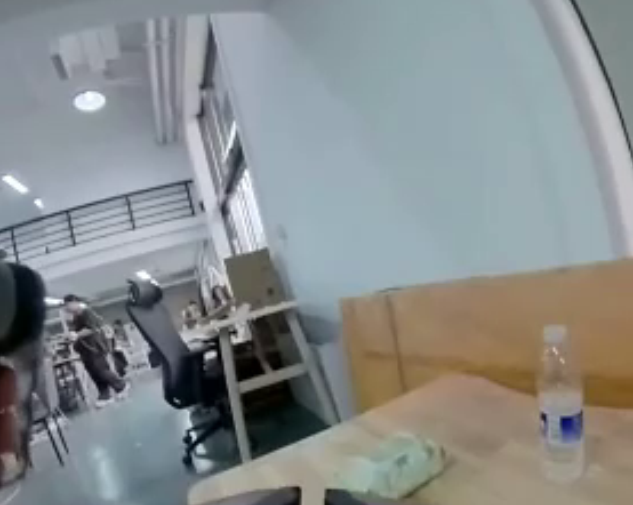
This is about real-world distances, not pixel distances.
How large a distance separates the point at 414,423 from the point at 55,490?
275.9 centimetres

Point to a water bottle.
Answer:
[563, 403]

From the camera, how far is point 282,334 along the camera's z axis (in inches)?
107.38

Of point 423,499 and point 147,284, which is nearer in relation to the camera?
point 423,499

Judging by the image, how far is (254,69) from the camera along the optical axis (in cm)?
242.0

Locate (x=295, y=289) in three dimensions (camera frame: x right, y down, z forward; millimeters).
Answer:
(-153, 266, 2540)

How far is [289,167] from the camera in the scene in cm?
215.8

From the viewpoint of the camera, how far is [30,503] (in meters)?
1.603

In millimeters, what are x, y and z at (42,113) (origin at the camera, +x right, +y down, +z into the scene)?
(-5206, -2918, 5662)

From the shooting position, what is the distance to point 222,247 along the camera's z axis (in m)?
6.075

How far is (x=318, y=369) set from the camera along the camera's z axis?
5.532ft

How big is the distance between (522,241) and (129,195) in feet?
23.148

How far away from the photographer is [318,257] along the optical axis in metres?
2.002

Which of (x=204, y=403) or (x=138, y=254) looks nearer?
(x=204, y=403)

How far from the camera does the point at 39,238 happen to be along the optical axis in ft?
19.527

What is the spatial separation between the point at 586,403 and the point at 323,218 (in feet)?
4.796

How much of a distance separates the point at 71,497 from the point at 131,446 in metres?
0.777

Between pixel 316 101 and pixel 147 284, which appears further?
pixel 147 284
